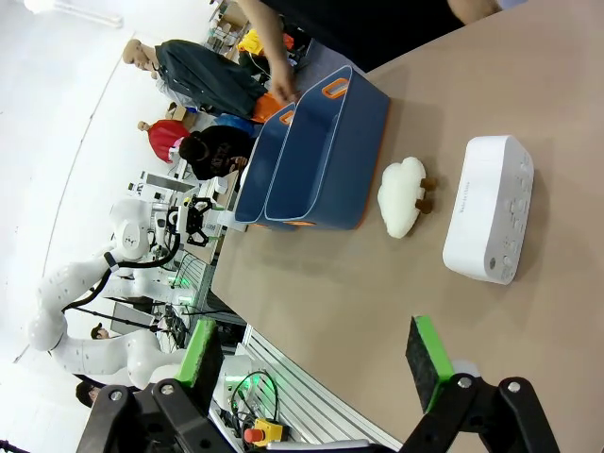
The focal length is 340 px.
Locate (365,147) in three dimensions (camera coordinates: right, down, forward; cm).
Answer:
(10.1, -13.7, 53.1)

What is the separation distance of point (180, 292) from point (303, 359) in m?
1.744

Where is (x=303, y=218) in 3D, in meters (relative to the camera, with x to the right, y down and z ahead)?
(0.001, -0.022, 0.508)

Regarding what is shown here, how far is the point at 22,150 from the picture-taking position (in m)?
3.343

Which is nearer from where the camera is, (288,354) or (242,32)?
(288,354)

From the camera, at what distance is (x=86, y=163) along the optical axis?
393.8 cm

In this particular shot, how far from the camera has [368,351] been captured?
17.38 inches

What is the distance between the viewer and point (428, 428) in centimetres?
7.7

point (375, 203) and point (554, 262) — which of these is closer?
point (554, 262)

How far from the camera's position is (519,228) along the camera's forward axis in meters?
0.285

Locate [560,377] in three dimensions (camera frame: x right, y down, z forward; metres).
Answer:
(0.222, 0.125, 0.216)

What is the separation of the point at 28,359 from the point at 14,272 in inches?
46.01

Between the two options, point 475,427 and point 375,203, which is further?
point 375,203

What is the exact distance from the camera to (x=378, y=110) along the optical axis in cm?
54.5

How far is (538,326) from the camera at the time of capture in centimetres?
25.3

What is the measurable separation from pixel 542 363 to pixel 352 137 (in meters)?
0.408

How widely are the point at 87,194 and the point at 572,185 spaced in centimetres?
494.1

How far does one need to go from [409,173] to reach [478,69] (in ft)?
0.613

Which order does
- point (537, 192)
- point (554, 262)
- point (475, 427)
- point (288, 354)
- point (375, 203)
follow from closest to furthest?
point (475, 427) → point (554, 262) → point (537, 192) → point (375, 203) → point (288, 354)

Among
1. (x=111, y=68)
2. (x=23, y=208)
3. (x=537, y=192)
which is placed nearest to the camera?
(x=537, y=192)

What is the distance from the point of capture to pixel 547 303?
0.251 m

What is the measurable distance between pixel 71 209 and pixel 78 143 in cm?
88.8

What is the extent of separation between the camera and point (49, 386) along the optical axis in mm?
2917
